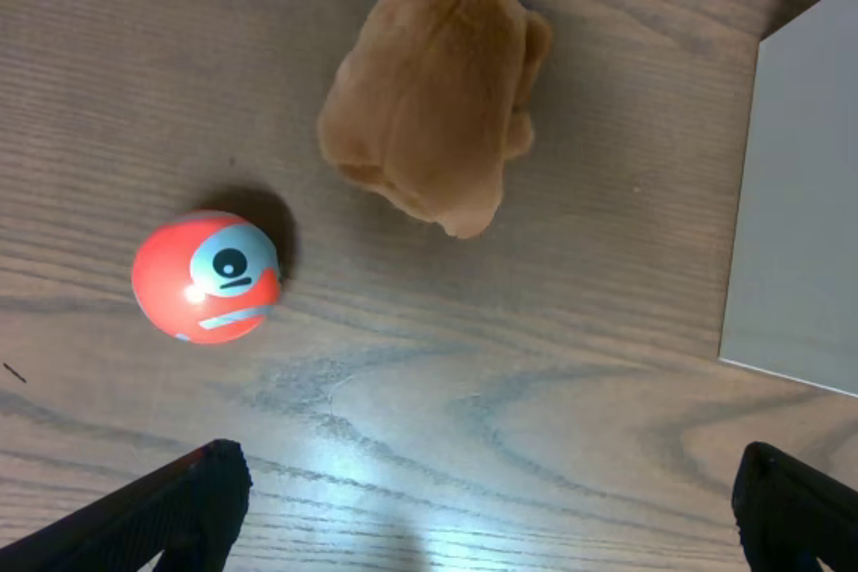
<question>Is the round red-and-blue toy near <205, 261>'s pixel column index in the image lower than the brown plush toy near <425, 124>'s?</question>
<answer>yes</answer>
<question>For a person standing where the camera is and facing the same way, which hand, left or right, is nearer to the round red-and-blue toy near <205, 261>?</question>
<answer>left</answer>
